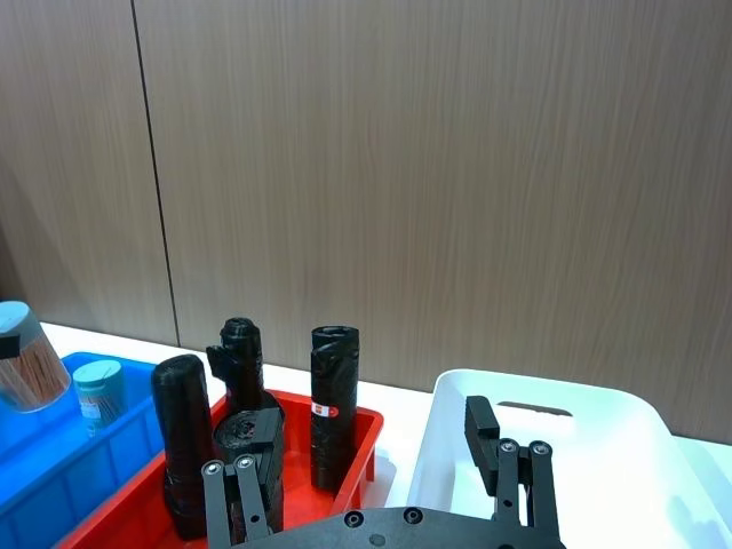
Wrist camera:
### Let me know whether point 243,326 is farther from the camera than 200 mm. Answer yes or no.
yes

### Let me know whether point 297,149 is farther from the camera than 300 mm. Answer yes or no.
yes

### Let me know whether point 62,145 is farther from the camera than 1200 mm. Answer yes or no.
no

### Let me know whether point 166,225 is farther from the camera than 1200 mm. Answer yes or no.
no

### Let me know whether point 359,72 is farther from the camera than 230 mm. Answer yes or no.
yes

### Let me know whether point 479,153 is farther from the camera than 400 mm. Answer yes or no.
yes

